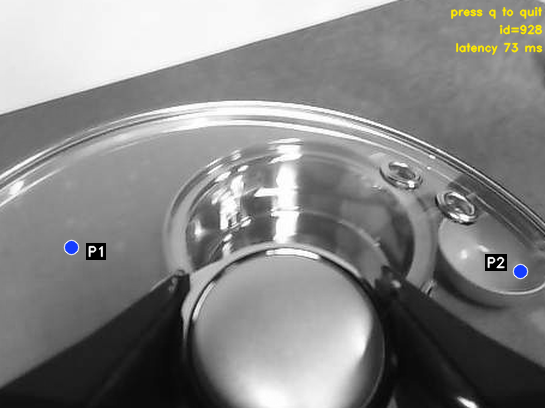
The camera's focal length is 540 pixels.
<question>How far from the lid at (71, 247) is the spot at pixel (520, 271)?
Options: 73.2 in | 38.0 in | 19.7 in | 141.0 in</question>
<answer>19.7 in</answer>
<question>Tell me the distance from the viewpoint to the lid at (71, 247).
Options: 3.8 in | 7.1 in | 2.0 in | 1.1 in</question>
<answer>7.1 in</answer>
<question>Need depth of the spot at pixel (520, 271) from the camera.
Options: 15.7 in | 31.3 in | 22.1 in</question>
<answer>22.1 in</answer>
